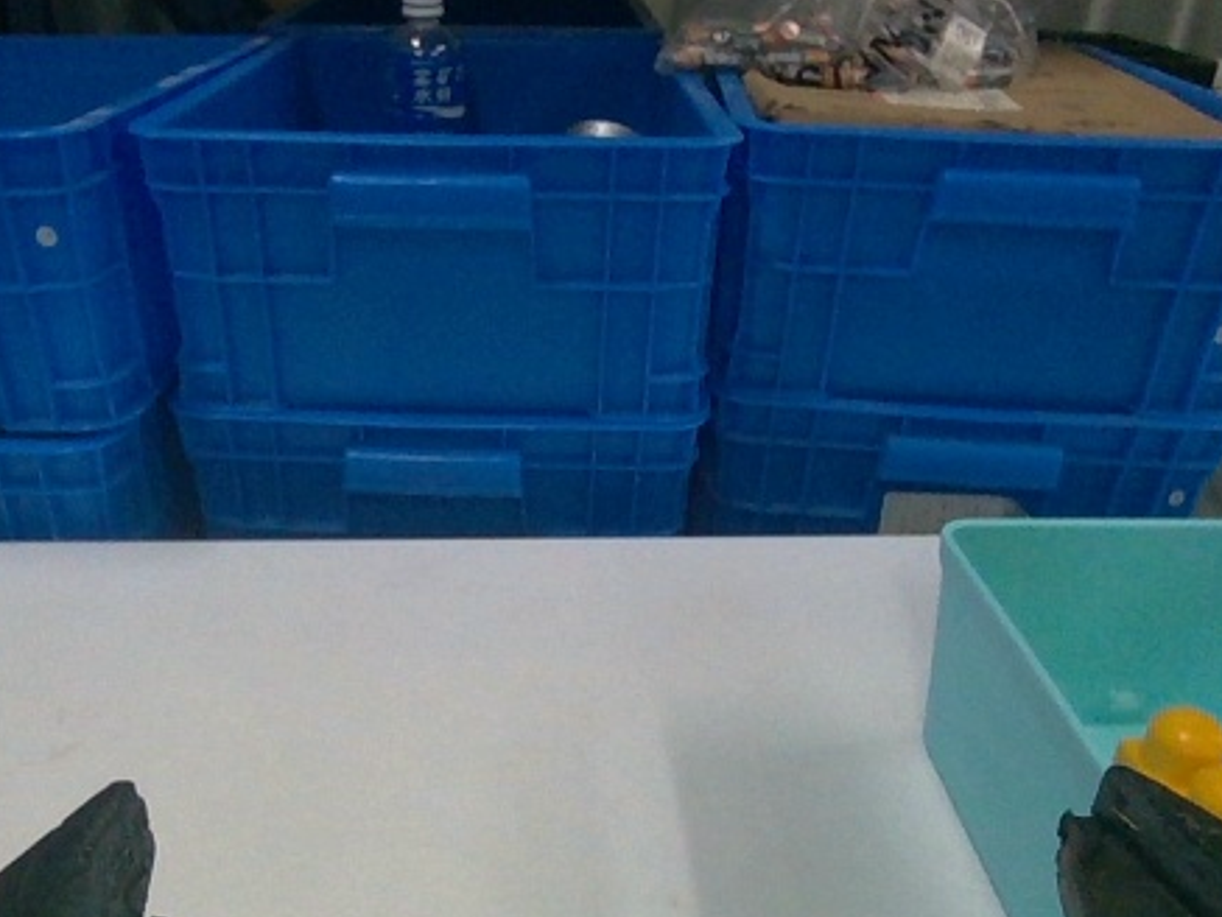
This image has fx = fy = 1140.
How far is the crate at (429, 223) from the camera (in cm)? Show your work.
Physical span ≈ 28.6 cm
Opposite edges: (165, 221), (713, 227)
Apparent span = sqrt((713 - 165)^2 + (227 - 221)^2) = 548 px
Depth = focal length * physical span / apparent span = 1140 * 28.6 / 548 = 59.5 cm
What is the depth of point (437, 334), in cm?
61.7
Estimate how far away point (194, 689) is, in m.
0.51
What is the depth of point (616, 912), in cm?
39.9
